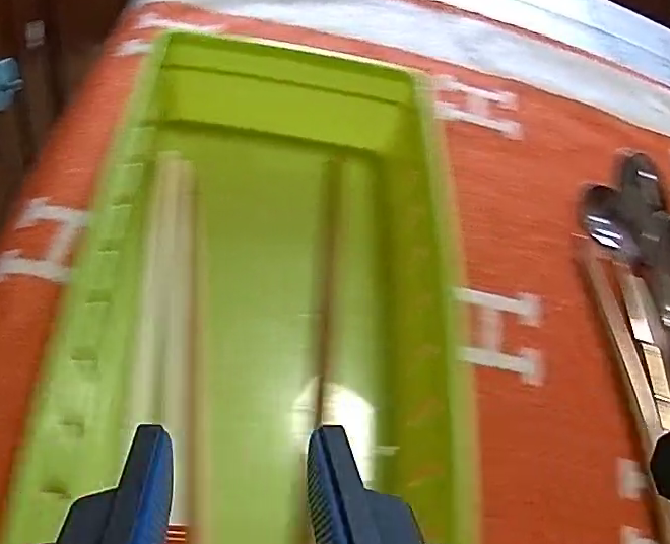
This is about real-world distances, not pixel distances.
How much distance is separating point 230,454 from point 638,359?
18.6cm

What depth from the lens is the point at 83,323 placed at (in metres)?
0.170

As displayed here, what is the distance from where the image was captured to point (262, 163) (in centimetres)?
27.4

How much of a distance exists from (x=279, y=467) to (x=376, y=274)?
91mm

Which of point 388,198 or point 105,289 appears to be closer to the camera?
point 105,289

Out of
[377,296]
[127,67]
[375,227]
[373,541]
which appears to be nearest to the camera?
[373,541]

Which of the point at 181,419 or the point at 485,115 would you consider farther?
the point at 485,115

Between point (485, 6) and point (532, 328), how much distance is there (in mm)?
285

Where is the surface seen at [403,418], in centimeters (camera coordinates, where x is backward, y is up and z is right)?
(-21.0, -5.0, 2.4)

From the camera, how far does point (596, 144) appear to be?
13.99 inches

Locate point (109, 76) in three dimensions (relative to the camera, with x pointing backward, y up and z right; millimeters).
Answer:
(-290, 100, -111)

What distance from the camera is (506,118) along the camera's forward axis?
345 millimetres

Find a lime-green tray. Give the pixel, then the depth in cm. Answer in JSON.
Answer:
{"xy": [427, 252], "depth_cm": 22.4}

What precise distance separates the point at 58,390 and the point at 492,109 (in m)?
0.285

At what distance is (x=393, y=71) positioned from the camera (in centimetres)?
26.4

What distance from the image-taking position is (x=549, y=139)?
34.4 centimetres

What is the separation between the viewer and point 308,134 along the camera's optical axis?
0.936ft

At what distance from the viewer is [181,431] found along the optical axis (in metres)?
0.193
